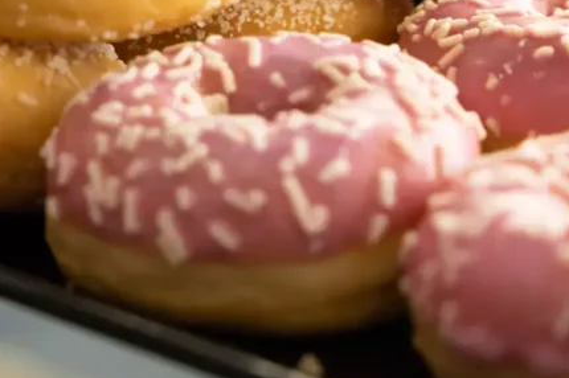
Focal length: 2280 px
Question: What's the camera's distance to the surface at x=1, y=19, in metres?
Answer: It's about 0.47 m away.

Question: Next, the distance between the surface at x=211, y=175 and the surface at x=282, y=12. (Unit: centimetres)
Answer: Approximately 9 cm.

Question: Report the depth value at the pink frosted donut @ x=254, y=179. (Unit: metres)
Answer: The pink frosted donut @ x=254, y=179 sits about 0.42 m away.

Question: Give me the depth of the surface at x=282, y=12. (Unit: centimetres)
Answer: Close to 50 cm.

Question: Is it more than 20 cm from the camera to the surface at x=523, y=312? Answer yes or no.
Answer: yes

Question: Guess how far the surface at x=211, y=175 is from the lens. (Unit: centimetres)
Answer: Close to 42 cm.

